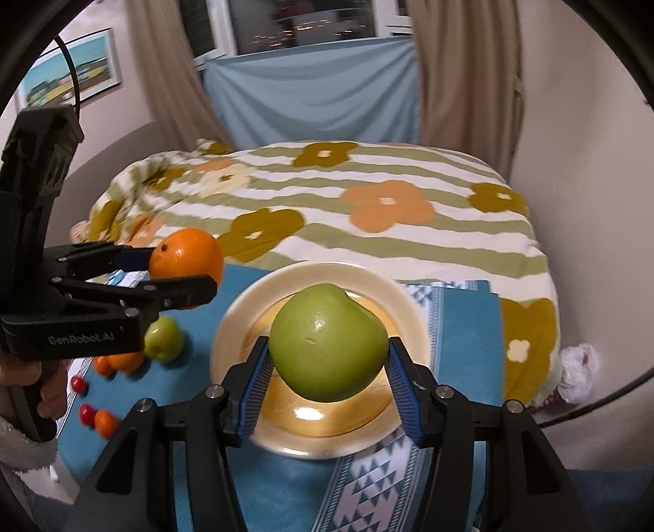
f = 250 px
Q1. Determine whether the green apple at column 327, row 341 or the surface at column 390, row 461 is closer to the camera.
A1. The green apple at column 327, row 341.

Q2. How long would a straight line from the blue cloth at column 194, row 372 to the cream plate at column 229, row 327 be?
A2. 2.9 inches.

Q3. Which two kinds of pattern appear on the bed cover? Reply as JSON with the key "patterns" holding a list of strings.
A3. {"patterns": ["stripes", "flowers"]}

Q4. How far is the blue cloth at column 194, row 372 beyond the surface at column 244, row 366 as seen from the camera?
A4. 5.9 inches.

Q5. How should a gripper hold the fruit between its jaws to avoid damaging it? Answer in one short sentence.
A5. It should squeeze gently around the middle so the fruit isn't bruised or dropped.

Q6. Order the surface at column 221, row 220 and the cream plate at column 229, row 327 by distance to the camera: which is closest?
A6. The cream plate at column 229, row 327.

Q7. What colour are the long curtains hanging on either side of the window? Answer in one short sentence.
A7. The long curtains are beige-brown.

